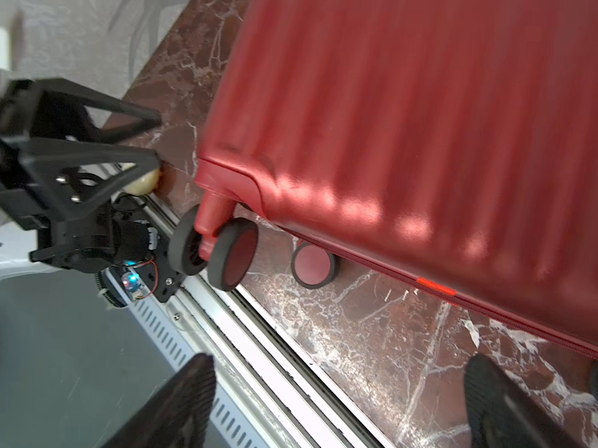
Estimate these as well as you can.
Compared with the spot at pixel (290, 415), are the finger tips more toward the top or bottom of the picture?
top
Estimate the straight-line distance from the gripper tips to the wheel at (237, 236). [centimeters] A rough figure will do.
16
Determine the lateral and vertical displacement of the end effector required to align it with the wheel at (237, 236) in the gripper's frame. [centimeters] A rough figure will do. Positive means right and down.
[-8, 5]
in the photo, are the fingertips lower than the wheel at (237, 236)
yes
